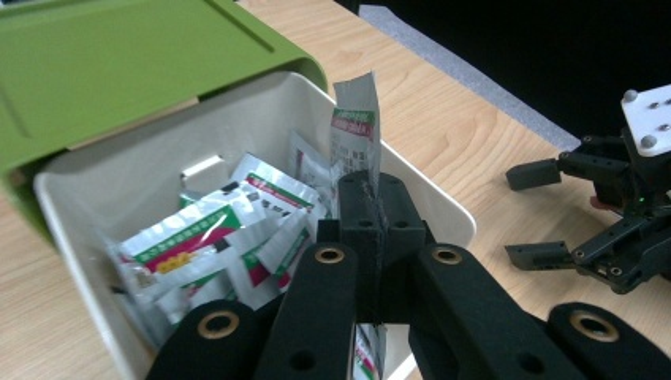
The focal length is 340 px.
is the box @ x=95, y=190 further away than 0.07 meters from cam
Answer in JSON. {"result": true}
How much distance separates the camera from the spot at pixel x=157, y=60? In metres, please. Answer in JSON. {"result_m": 0.171}
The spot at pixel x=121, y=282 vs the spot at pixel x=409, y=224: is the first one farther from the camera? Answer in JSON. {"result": true}
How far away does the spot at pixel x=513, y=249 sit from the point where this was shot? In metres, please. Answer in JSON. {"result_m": 0.251}
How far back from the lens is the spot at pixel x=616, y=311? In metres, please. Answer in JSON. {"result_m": 0.252}
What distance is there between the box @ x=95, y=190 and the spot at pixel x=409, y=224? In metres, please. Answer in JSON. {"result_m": 0.151}
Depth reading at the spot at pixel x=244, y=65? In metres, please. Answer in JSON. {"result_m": 0.172}
